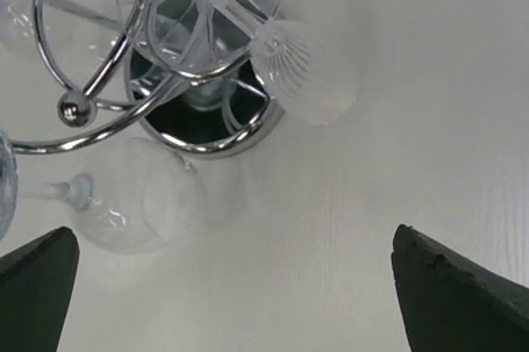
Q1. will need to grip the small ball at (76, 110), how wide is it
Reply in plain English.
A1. In reality, the small ball at (76, 110) is 1.3 cm wide.

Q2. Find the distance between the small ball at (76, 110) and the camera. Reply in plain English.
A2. The small ball at (76, 110) lies at roughly 18.6 cm from the camera.

